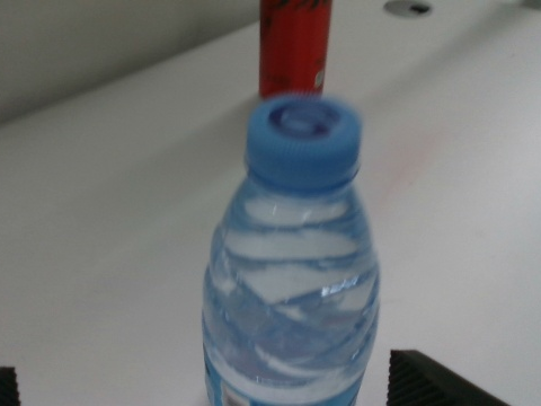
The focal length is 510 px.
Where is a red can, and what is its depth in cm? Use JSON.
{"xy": [293, 18], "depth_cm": 36.2}
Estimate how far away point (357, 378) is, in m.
0.238
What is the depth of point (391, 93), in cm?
41.4
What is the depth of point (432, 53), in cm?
46.4
